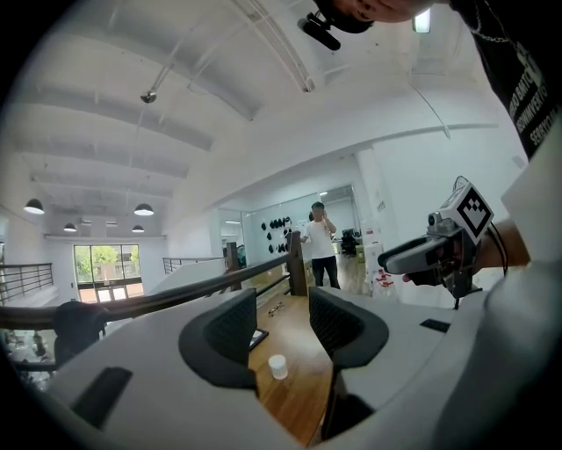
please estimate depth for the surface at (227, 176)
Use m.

Its depth is about 2.42 m.

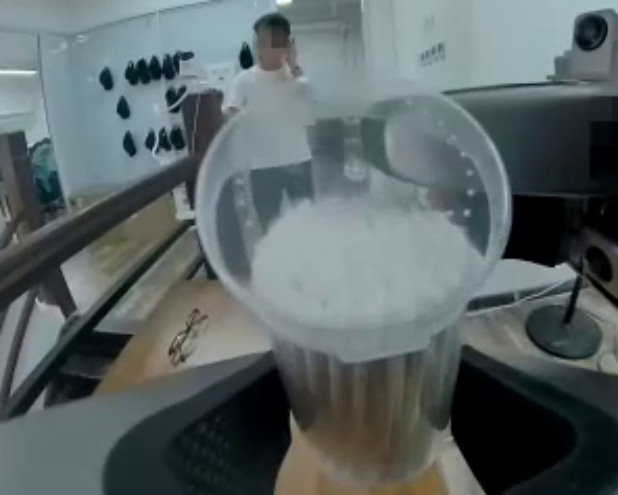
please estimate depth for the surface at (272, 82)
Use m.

Its depth is about 1.65 m.

